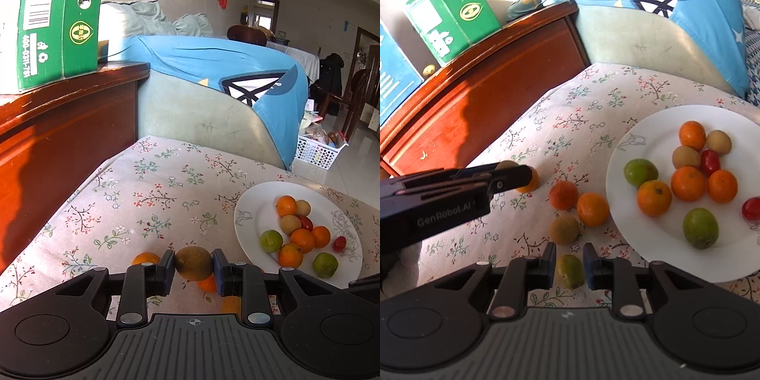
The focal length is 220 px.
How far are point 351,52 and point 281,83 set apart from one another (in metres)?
4.805

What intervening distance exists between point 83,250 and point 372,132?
3.932 m

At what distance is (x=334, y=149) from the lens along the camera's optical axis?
1.067 metres

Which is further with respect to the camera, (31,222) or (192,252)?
(31,222)

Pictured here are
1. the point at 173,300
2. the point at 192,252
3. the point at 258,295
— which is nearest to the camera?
the point at 258,295

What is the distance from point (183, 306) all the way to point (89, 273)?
0.436 feet

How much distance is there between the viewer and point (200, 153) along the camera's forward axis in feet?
1.339

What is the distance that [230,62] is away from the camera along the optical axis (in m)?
0.327

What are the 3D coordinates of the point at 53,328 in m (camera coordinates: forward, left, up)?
(0.045, 0.041, -0.040)

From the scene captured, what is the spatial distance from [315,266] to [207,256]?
16.0 centimetres

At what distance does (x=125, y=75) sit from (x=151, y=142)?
151mm

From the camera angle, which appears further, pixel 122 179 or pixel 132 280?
pixel 122 179

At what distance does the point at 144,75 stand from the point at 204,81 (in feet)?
0.376

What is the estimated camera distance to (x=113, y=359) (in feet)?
0.125

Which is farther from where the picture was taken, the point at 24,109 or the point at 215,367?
the point at 24,109

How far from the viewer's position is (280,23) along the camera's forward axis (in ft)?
10.407

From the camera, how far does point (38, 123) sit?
20.6 cm

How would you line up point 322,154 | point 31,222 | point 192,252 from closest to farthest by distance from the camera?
point 192,252
point 31,222
point 322,154

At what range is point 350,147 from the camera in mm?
1672

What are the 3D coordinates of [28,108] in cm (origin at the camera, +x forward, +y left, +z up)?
(17.3, 17.0, 8.9)

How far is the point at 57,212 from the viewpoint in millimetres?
278

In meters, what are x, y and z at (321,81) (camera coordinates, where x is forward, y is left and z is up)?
(1.904, -1.453, 1.251)

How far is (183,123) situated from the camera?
424 mm
